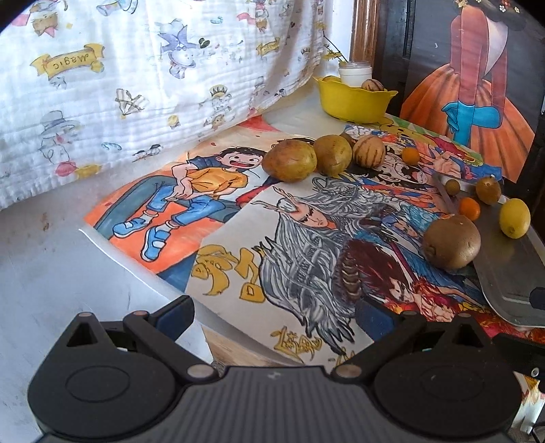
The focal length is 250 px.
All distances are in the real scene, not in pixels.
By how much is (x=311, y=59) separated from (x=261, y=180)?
40.8 centimetres

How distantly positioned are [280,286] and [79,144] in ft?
0.734

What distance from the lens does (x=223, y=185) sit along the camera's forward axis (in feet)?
0.964

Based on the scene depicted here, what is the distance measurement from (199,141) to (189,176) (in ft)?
0.252

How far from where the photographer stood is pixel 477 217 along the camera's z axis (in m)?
0.257

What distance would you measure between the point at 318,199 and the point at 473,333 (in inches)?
8.76

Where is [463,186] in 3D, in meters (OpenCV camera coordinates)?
(0.326, -0.086, 0.340)

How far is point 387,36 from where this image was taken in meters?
0.634

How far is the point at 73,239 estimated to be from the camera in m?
0.207

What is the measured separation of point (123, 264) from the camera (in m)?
0.191

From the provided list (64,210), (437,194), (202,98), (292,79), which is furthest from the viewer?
(292,79)

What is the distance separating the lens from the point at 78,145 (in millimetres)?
174

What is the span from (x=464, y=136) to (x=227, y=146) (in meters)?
0.902

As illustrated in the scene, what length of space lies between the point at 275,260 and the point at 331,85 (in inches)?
19.53

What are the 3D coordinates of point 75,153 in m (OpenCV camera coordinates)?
(-0.189, -0.079, 0.175)

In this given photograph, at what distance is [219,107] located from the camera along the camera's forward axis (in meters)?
0.306

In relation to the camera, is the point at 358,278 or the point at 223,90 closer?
the point at 358,278

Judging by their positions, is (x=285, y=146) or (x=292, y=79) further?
(x=292, y=79)

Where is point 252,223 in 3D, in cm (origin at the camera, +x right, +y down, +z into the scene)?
(-2.0, -1.2, 23.2)

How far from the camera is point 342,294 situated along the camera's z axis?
0.551 ft

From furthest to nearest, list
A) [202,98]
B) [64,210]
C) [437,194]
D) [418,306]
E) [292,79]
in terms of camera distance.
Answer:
[292,79] → [437,194] → [202,98] → [64,210] → [418,306]

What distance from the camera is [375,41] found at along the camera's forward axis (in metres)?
0.528
